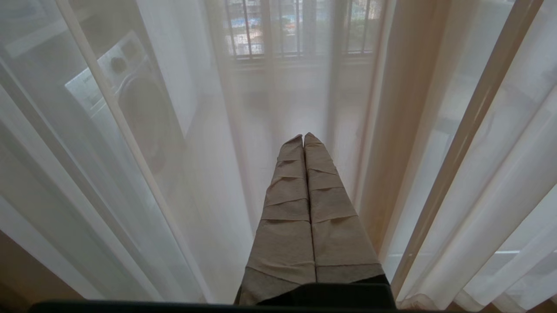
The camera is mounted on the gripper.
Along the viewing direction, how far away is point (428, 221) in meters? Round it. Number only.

0.58

